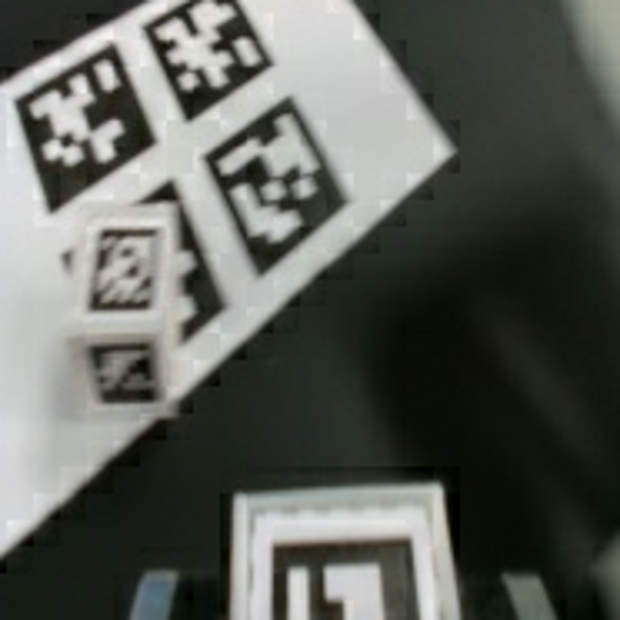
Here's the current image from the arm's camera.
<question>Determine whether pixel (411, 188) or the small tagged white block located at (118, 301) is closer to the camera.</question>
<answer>small tagged white block located at (118, 301)</answer>
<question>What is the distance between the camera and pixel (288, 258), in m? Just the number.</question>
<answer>0.215</answer>
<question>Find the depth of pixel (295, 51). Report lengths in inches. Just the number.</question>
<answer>10.3</answer>
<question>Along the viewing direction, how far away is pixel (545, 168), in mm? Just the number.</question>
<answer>244</answer>
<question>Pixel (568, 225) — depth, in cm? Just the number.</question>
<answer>23.3</answer>
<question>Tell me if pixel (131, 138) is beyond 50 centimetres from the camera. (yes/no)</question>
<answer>No</answer>
